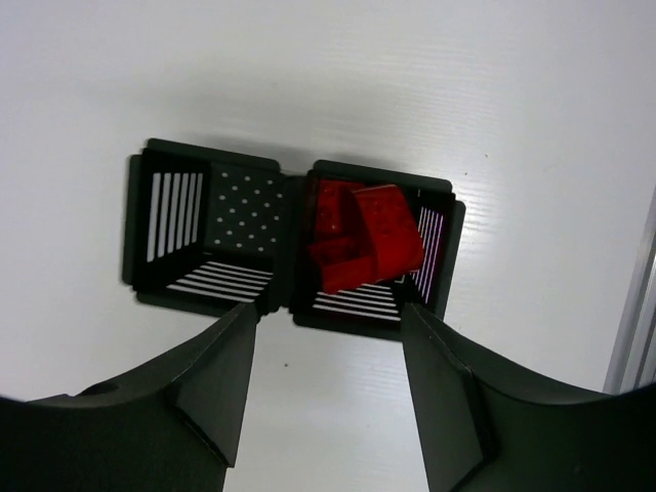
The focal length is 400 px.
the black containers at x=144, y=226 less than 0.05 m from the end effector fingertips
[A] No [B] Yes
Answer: A
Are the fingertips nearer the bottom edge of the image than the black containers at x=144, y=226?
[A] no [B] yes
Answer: B
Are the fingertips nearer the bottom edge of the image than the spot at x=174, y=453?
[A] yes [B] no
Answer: B
